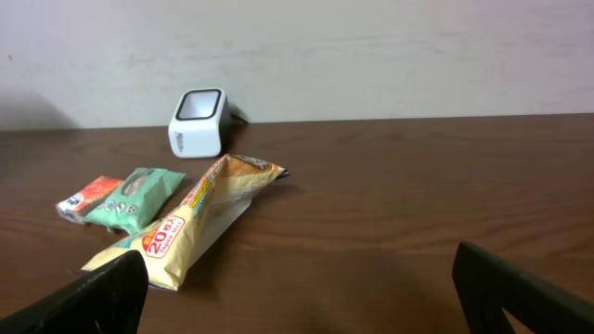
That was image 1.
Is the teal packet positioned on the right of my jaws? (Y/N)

N.

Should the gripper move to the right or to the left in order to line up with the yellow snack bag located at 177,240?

left

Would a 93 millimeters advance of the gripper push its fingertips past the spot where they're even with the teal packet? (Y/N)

N.

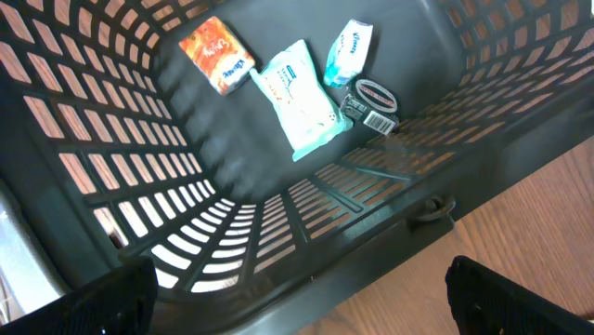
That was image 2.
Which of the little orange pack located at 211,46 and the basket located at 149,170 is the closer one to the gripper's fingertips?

basket

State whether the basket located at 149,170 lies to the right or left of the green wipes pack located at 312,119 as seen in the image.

left

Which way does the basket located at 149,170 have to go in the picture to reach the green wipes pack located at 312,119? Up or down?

up

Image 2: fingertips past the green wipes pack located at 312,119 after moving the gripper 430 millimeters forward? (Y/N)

Y.

